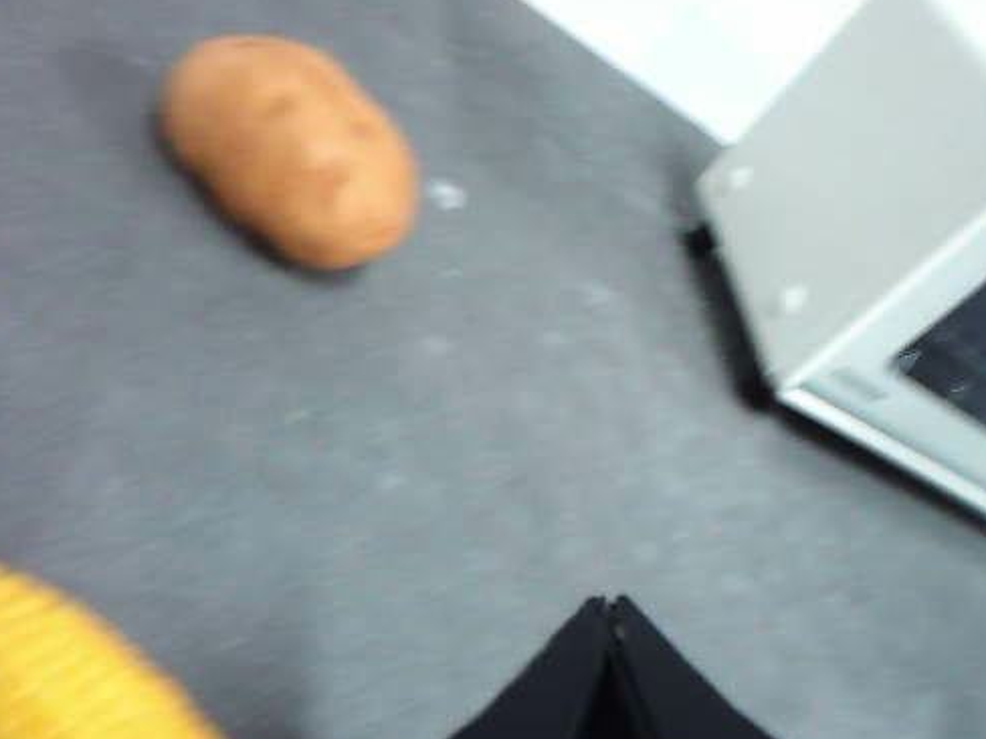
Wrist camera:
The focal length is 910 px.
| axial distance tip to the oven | 34.9 centimeters |
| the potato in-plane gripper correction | Left 10.2 centimeters and up 5.5 centimeters |
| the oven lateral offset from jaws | Right 18.3 centimeters |
